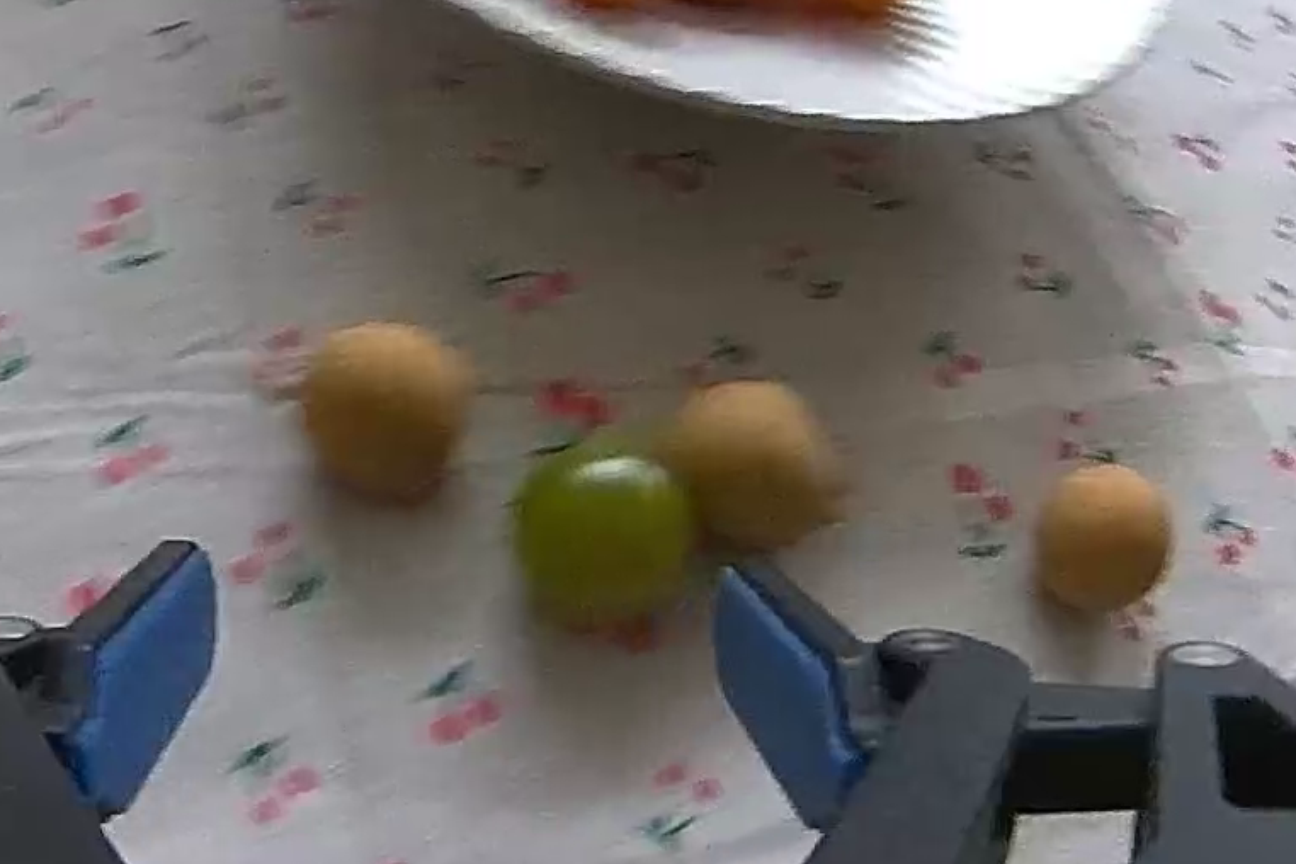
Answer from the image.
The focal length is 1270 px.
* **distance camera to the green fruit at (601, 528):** 18.2 centimeters.
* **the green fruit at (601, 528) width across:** 2.6 centimeters.
